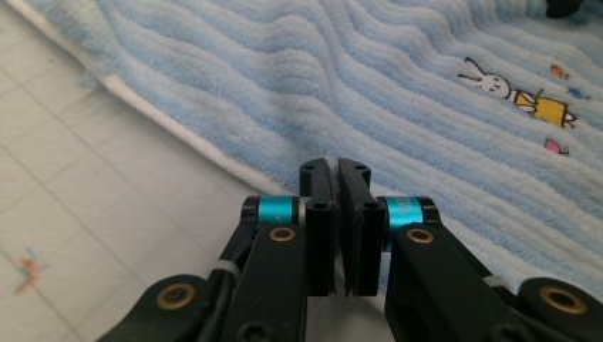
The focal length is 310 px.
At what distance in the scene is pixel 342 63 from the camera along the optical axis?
15.8 cm

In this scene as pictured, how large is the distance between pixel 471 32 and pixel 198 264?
19.3 cm

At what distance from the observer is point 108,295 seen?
0.309 feet

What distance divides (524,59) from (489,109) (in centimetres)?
5.1

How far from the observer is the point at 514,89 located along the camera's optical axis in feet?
0.534

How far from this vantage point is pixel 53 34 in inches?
5.54

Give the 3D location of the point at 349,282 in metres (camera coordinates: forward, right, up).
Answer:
(0.082, 0.013, -0.030)

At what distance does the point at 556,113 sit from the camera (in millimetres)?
155

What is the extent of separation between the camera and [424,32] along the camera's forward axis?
0.581 ft

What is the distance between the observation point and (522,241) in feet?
0.393

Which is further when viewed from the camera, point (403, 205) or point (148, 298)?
point (403, 205)

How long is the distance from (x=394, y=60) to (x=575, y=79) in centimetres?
10.2

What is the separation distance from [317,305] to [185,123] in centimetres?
8.7

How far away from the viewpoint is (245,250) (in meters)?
0.071

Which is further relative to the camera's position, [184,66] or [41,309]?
[184,66]

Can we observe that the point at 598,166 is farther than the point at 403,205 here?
Yes

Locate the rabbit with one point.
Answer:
(497, 84)

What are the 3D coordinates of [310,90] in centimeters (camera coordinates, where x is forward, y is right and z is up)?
(13.7, 0.4, 3.6)
